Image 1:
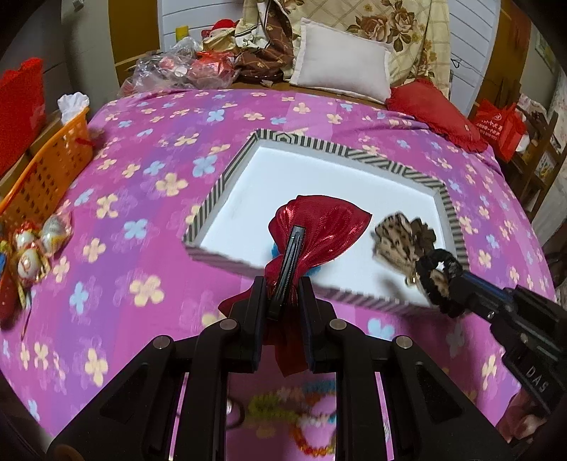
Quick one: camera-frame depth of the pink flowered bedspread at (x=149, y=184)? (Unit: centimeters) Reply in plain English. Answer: The pink flowered bedspread at (x=149, y=184) sits about 26.5 cm away.
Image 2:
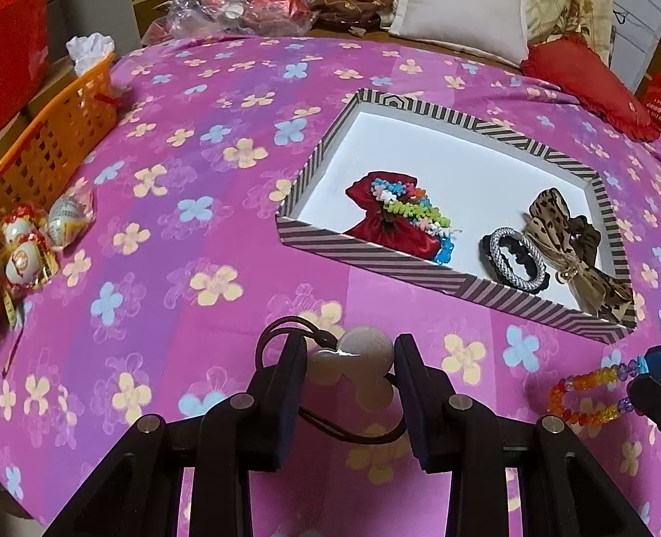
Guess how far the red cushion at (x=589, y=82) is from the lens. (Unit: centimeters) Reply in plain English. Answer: It's 47.2 cm away.
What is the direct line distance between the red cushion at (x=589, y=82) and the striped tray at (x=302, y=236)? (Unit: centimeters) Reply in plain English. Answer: Close to 81.3 cm.
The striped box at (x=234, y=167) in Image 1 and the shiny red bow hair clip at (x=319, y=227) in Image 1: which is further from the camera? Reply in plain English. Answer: The striped box is farther.
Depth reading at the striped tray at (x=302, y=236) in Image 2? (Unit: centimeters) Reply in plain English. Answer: The depth is 23.7 cm.
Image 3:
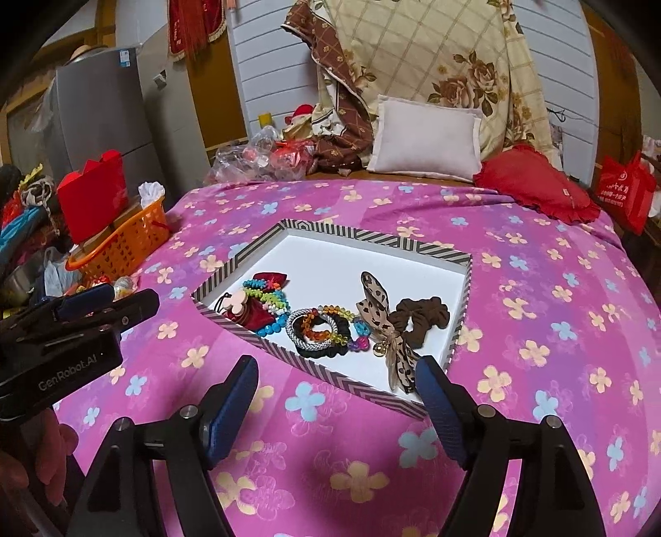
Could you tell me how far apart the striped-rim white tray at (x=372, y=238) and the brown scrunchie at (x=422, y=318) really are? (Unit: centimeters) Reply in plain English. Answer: ~16.9 cm
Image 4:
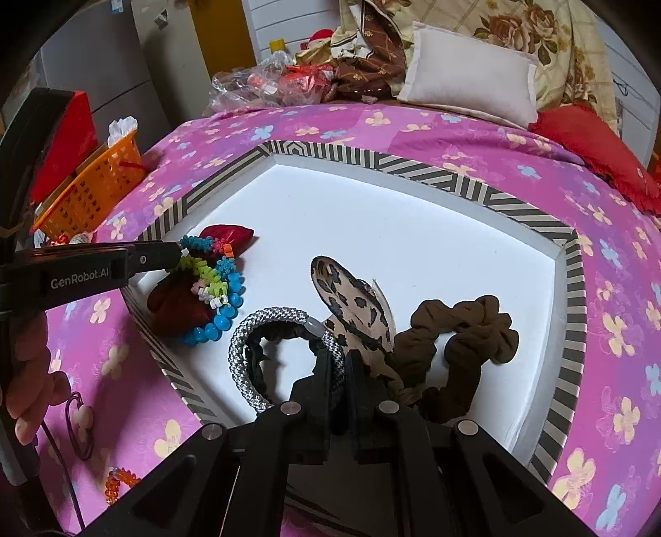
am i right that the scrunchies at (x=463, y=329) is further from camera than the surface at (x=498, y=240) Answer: No
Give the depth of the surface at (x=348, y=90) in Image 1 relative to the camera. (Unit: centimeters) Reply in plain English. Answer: Close to 66.4 cm.
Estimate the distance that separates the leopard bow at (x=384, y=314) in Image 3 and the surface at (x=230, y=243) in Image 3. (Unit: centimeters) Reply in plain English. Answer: Estimated: 37.2 cm.
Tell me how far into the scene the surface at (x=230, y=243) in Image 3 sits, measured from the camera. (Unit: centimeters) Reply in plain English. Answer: Depth: 49.0 cm.
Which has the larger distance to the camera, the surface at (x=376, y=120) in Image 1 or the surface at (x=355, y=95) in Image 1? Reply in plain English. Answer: the surface at (x=355, y=95) in Image 1
